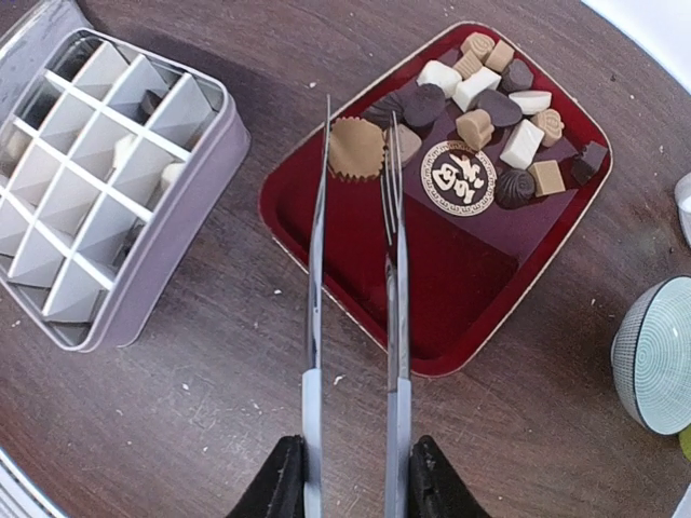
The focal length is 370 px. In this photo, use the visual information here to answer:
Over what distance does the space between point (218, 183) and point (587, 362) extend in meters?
0.293

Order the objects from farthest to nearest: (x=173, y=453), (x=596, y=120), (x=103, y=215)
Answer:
(x=596, y=120), (x=173, y=453), (x=103, y=215)

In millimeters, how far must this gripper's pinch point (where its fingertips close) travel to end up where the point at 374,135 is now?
106

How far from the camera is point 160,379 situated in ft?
0.706

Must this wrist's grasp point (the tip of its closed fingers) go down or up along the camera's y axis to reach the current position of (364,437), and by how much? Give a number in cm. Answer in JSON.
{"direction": "down", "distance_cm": 6.2}

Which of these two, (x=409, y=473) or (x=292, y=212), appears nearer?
(x=409, y=473)

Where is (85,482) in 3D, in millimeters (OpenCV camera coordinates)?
(-210, 180, 197)

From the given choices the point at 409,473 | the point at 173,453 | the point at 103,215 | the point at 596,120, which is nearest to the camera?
the point at 409,473

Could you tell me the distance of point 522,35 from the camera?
270 millimetres

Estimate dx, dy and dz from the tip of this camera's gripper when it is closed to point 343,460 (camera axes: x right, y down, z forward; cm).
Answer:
(-0.6, 7.8, 12.1)

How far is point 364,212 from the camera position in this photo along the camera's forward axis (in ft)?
0.772

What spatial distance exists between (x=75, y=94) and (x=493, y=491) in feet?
1.352

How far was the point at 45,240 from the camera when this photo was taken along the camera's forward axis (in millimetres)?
190

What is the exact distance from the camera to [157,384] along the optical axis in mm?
215

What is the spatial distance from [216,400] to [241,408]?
17 mm

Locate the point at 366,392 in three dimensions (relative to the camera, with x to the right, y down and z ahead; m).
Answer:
(0.010, 0.086, 0.221)

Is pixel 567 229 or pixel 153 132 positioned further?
pixel 567 229

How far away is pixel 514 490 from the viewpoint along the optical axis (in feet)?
0.696

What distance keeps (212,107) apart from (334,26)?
0.121 meters

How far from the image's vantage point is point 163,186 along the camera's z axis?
0.722 ft

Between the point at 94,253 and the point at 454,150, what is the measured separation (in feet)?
0.821

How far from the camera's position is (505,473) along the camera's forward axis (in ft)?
0.703

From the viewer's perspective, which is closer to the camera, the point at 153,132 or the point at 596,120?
the point at 153,132

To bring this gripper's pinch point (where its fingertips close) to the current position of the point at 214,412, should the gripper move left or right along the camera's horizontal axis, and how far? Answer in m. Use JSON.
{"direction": "left", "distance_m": 0.091}

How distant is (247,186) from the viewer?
0.237 m

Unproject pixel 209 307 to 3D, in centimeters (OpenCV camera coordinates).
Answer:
(-9.1, 3.3, 22.4)

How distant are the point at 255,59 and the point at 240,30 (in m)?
0.039
